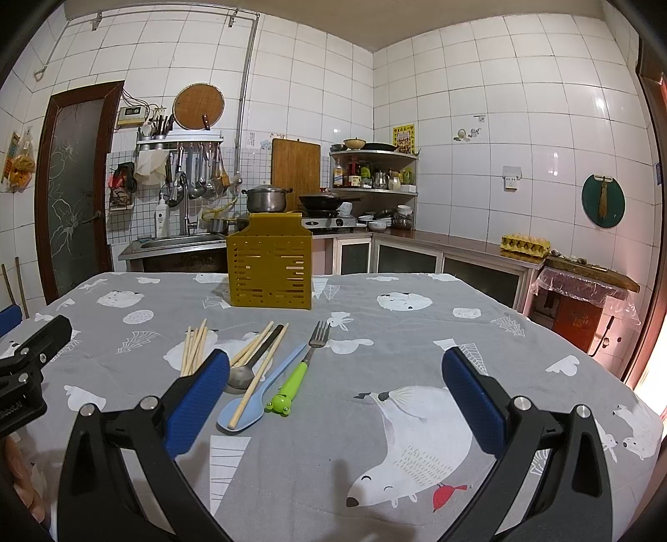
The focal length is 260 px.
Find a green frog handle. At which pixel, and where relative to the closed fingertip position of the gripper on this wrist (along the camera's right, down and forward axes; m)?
(302, 369), offset (-0.036, 0.070, 0.141)

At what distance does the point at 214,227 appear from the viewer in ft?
4.955

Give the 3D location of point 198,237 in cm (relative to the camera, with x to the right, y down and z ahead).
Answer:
(-77.8, -20.5, 131.7)

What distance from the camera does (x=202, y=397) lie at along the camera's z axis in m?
0.077

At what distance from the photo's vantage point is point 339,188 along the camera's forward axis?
204.8 centimetres

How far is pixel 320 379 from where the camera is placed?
0.263 meters

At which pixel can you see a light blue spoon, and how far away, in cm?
(257, 397), 22.2 cm

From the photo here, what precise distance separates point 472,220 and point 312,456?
191.7cm

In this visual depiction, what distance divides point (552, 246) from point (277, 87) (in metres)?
2.297

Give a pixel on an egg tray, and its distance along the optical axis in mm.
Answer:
[525, 243], 1155 mm

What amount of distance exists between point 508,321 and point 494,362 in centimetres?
15.3

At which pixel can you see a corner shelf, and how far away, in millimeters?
[373, 171], 2109 millimeters

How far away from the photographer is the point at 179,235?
1450 mm

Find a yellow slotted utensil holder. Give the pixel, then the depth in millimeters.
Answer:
(271, 264), 433 millimeters

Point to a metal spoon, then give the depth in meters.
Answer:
(246, 373), 0.249 meters

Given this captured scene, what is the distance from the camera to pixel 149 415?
5.4 centimetres

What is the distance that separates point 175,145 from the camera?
4.052 ft

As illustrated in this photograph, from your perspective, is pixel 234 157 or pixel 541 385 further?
pixel 234 157

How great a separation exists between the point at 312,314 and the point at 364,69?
107.04 inches

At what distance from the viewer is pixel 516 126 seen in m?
1.223

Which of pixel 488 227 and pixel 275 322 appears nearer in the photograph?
pixel 275 322

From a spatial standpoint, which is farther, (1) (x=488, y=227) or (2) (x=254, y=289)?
(1) (x=488, y=227)

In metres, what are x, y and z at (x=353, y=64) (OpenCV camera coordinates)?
(0.192, -2.093, 1.935)
